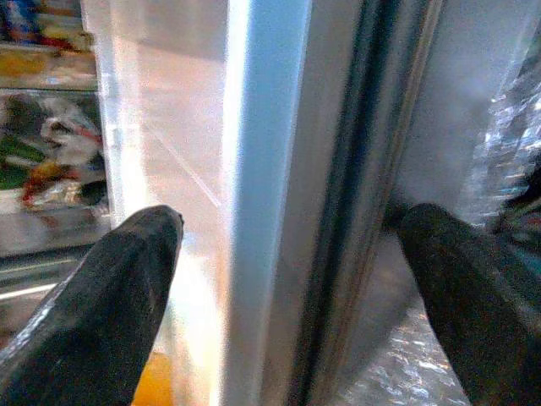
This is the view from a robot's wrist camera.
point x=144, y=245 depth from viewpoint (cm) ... 7
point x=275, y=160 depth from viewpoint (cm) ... 9
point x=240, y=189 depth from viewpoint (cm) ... 9
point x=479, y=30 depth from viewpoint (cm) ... 9
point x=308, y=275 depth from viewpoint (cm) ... 10
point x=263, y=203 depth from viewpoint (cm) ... 9
